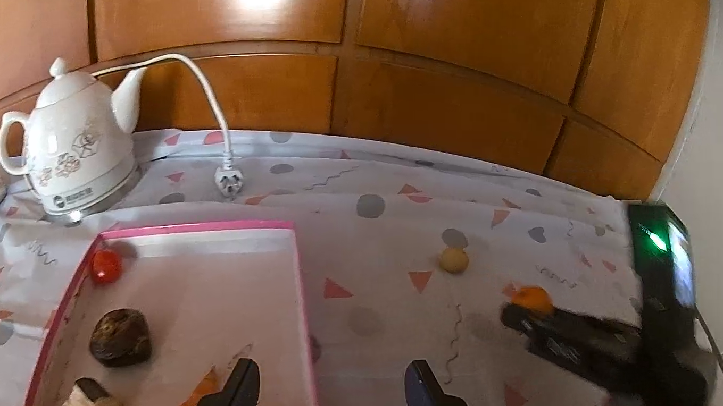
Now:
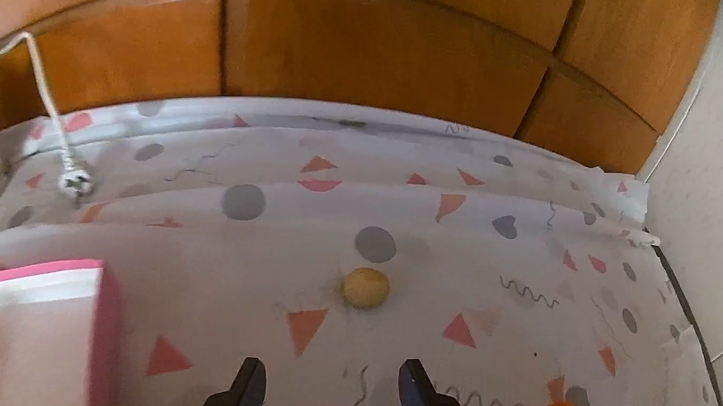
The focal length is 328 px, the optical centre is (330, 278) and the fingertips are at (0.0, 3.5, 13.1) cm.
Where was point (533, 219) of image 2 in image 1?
[558, 230]
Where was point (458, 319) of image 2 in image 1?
[510, 285]
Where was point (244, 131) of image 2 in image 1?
[352, 162]
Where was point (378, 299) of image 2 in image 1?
[461, 268]
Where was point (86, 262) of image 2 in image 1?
[280, 223]
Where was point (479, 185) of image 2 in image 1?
[517, 208]
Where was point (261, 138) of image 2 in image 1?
[367, 168]
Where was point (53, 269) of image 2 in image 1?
[244, 227]
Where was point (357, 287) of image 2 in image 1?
[450, 258]
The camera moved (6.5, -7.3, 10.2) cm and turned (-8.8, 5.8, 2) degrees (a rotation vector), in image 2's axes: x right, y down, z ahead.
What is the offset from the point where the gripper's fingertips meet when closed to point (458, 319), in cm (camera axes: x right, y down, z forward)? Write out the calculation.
Match in image 1: (510, 285)
Lens distortion: significant, but it mostly cancels in the depth
With the camera's turn undone = (510, 285) rotated by (8.8, -5.8, -2) degrees = (470, 230)
Parallax in y = 230 − 319 = -89 px
Pixels from centre = 230 − 278 = -48 px
Depth = (focal length × move down − pixels from centre × move ahead) ÷ parallax = (328 × (-7.3) − (-48) × 10.2) ÷ (-89) = (-2394.4 − (-489.6)) ÷ (-89) = -1904.8 ÷ (-89) = 21.4 cm
Right of the camera ≈ 8.8 cm
Down from the camera ≈ 2.8 cm
Offset = (right, down, depth) − fingertips = (8.8, 2.8, 21.4) − (0.0, 3.5, 13.1) = (8.8, -0.7, 8.3) cm
Between the fingers? no
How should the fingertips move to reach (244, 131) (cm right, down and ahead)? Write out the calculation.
Match in image 1: (352, 162)
Lens distortion: too large to triangulate
Depth ≈ 28.2 cm
Right of the camera ≈ -8.2 cm
Down from the camera ≈ -14.0 cm
Offset = (right, down, depth) − fingertips = (-8.2, -14.0, 28.2) − (0.0, 3.5, 13.1) = (-8.2, -17.5, 15.1) cm
Between the fingers? no
